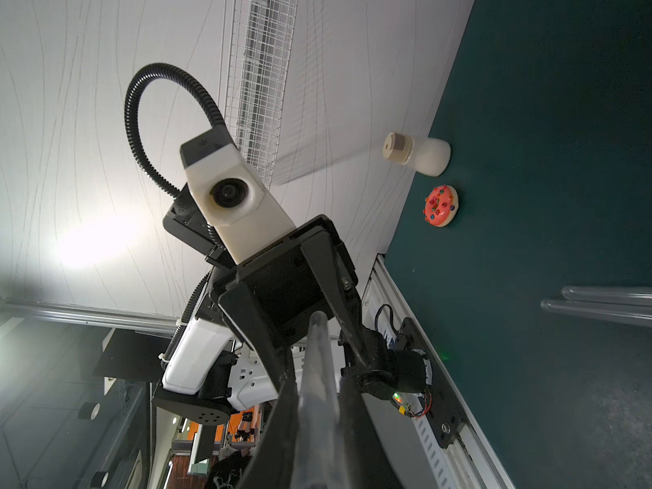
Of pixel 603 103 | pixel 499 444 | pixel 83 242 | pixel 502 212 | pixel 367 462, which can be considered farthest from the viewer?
pixel 83 242

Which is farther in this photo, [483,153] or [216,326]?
[483,153]

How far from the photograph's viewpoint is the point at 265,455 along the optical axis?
0.206 ft

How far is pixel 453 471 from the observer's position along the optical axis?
38.9 centimetres

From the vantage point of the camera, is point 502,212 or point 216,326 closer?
point 216,326

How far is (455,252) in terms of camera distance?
455mm

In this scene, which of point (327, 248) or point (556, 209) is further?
point (556, 209)

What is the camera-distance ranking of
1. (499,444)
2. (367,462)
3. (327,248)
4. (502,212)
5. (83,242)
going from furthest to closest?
1. (83,242)
2. (502,212)
3. (499,444)
4. (327,248)
5. (367,462)

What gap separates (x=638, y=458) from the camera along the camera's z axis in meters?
0.224

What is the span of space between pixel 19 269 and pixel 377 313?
87.3cm

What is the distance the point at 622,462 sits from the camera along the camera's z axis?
9.15 inches

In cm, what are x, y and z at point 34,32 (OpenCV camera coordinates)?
(-51.8, -34.9, 45.9)

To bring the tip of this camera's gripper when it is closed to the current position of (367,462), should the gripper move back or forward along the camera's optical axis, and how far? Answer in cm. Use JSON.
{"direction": "back", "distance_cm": 3.4}

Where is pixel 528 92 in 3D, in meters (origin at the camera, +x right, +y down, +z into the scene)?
(0.267, -0.187, 0.369)

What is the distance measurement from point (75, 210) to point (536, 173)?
2.821 feet

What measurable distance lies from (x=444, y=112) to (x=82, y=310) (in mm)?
978

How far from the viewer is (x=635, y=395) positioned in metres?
0.230

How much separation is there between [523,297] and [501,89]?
289 mm

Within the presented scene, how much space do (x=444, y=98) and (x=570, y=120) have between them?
291 mm

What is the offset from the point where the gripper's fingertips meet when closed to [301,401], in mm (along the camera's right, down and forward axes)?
(-4, -6, -16)

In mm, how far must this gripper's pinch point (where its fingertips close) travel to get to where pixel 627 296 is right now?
297

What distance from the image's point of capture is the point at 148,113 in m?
0.533

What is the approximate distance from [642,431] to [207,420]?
495 millimetres

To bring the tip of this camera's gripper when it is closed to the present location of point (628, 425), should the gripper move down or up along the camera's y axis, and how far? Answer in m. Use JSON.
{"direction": "down", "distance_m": 0.087}

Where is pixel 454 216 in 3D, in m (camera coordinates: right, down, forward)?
(0.216, -0.044, 0.471)

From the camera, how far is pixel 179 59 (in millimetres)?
500

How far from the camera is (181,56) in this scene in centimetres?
49.9
